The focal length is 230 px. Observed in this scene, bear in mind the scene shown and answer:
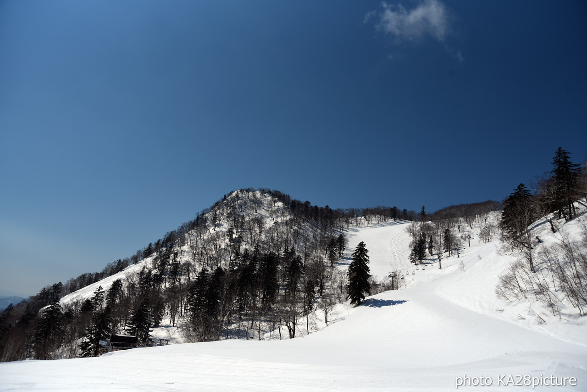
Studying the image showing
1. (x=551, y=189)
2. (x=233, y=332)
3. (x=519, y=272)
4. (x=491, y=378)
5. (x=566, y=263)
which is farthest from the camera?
(x=233, y=332)

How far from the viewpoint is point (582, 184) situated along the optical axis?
2997cm

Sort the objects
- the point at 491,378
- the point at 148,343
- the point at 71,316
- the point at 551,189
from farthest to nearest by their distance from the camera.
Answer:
1. the point at 71,316
2. the point at 148,343
3. the point at 551,189
4. the point at 491,378

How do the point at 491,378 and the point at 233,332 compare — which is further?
the point at 233,332

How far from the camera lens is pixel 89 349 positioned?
3312 cm

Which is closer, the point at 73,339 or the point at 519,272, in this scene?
the point at 519,272

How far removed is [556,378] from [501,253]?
36208 mm

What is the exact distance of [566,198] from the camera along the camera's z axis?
33.1 m

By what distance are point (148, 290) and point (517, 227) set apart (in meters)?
82.7

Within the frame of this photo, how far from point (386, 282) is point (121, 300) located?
7503 centimetres

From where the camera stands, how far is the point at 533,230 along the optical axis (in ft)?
116

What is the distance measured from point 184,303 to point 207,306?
22300 millimetres

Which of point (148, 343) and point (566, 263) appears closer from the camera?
point (566, 263)

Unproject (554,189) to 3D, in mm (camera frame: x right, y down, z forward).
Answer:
(34775, -885, 30984)

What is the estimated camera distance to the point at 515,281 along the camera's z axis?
2136cm

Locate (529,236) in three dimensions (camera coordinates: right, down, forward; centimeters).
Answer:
(2619, 445, 2583)

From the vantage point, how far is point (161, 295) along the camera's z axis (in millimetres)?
65938

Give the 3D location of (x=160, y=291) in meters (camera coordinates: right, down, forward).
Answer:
(-39.97, 28.65, 70.06)

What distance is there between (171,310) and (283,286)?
30.3 meters

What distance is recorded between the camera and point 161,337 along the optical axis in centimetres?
4438

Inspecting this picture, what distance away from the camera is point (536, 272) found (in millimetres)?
20828

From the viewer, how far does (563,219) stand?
34.6 m

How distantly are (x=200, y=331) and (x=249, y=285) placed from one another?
28.1 metres
